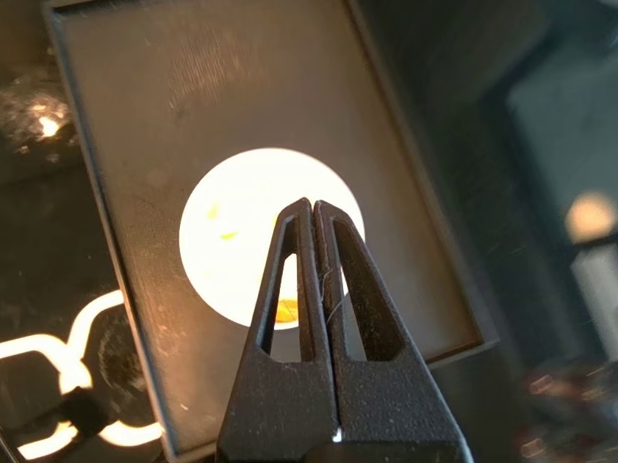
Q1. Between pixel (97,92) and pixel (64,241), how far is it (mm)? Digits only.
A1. 120

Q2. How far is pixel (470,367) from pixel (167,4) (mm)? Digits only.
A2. 378

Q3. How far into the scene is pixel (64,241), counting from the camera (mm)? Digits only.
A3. 337

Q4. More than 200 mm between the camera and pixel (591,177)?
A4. yes

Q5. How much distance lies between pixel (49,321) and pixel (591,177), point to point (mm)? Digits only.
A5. 448

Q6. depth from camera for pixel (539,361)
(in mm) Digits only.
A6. 373

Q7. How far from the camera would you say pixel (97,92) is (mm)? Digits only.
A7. 360

